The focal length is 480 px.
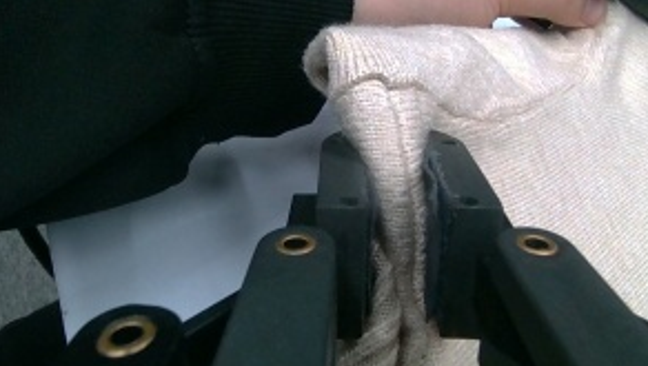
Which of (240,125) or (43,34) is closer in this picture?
(43,34)

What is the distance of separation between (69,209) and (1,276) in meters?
0.995

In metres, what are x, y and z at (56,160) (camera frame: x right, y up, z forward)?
(-0.069, 0.006, 0.128)

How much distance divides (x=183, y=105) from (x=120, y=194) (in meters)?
0.035

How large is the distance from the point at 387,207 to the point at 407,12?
0.102m

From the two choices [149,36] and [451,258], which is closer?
[451,258]

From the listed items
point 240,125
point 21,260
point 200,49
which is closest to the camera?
point 200,49

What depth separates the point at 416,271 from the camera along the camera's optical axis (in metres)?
0.094

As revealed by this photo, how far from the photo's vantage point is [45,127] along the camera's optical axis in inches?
4.92

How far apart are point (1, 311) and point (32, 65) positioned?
0.994 metres

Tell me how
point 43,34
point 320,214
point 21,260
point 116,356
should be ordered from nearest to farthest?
point 116,356 → point 320,214 → point 43,34 → point 21,260

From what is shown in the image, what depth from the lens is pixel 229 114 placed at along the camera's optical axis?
0.163 metres

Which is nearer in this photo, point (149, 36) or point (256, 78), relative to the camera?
point (149, 36)

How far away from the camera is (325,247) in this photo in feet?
0.238

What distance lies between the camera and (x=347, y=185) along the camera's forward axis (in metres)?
0.087

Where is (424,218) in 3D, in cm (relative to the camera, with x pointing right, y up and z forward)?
(2.0, -0.7, 9.4)

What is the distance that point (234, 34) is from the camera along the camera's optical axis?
0.475 ft

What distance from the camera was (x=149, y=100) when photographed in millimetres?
135

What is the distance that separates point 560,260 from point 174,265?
0.164 m

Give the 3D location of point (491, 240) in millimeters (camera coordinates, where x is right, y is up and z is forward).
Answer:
(28, -9, 79)

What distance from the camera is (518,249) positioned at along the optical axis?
0.070 metres

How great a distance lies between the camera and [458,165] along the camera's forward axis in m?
0.092
